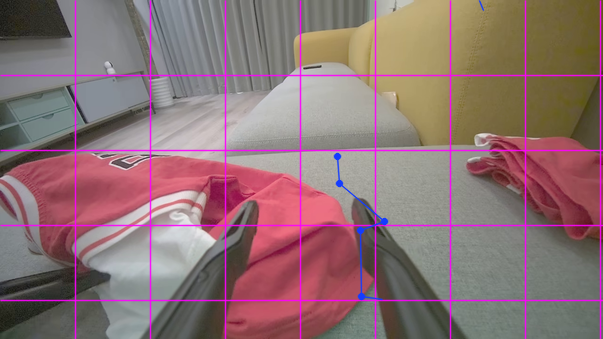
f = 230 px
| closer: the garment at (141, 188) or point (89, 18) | garment at (141, 188) |
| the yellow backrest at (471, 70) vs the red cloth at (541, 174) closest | red cloth |
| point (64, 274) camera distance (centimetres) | 17.0 |
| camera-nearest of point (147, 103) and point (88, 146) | point (88, 146) |
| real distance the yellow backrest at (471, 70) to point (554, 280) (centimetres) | 46.2 |
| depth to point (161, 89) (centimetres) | 297.1 |
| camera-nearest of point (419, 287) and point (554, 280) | point (419, 287) |
